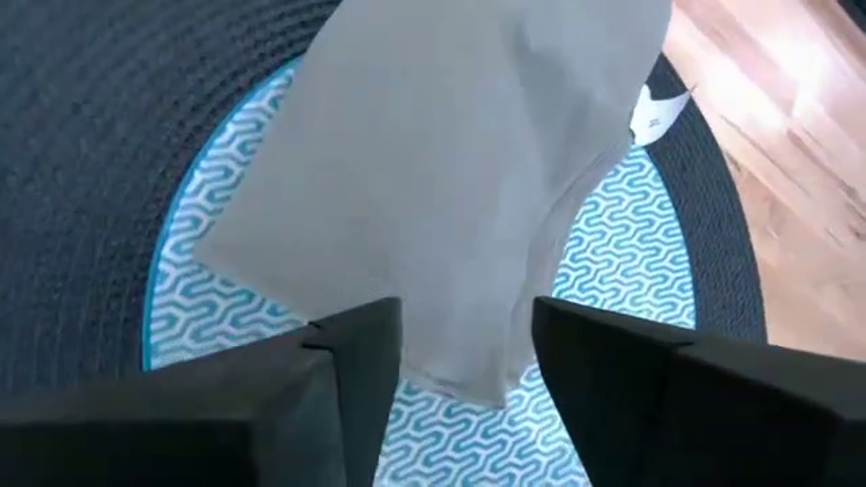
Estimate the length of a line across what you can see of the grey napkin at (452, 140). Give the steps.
Actual size ~ 12.0 cm
Endpoints: (304, 59), (578, 210)
Apparent size = sqrt((578 - 304)**2 + (210 - 59)**2) = 313 px
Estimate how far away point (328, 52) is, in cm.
14.6
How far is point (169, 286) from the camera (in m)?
0.123
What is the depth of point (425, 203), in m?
0.148
